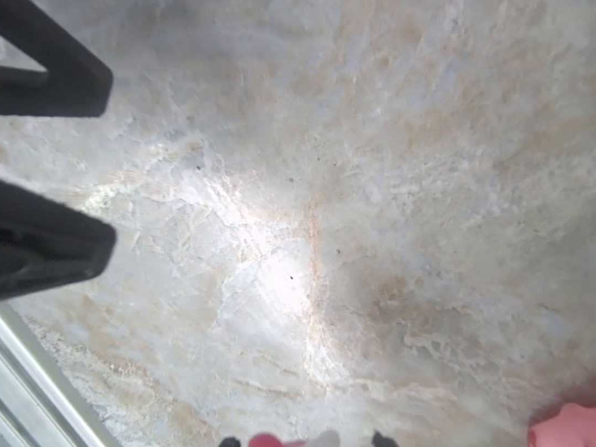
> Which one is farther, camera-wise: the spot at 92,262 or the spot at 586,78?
The spot at 586,78.
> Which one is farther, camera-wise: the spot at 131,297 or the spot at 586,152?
The spot at 131,297.
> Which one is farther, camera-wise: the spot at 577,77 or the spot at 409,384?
The spot at 409,384.
